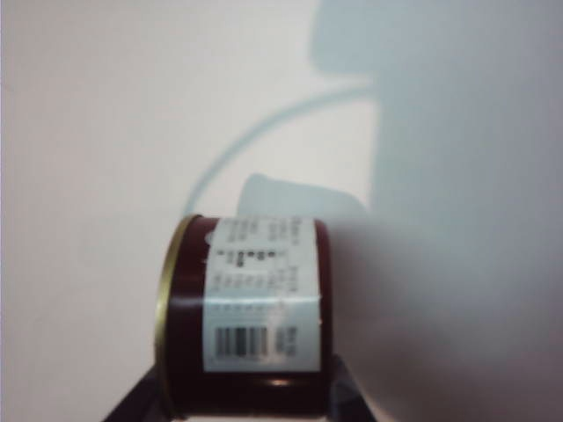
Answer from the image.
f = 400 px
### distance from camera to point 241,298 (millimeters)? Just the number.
84

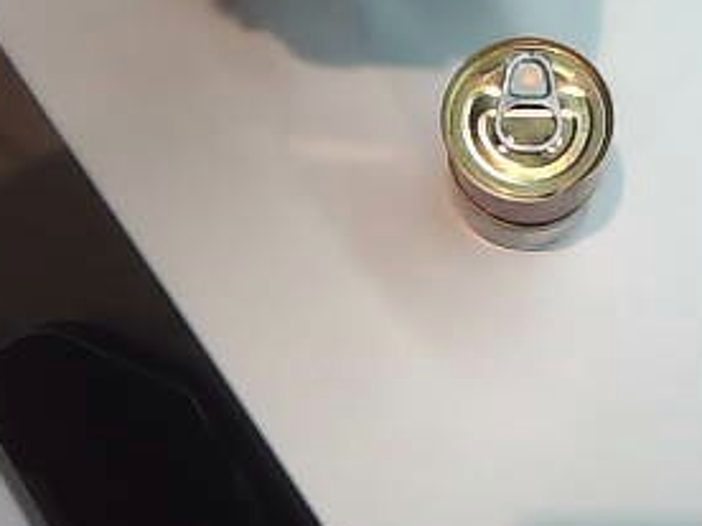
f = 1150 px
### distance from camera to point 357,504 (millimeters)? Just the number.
405

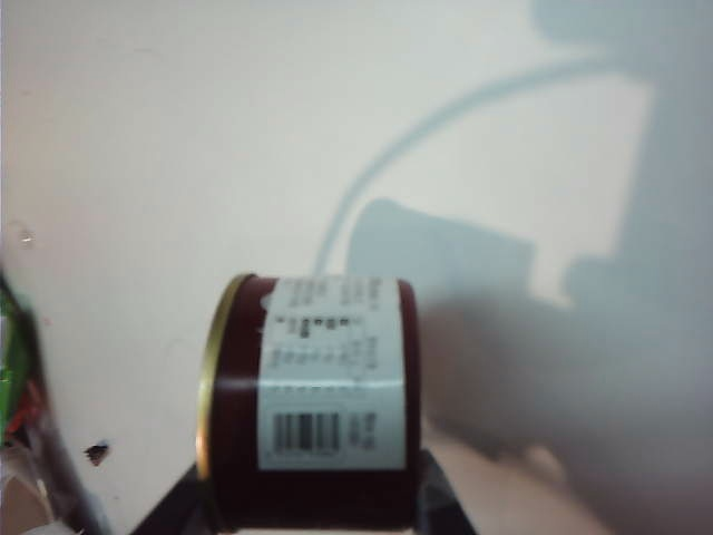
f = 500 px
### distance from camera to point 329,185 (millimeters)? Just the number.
158

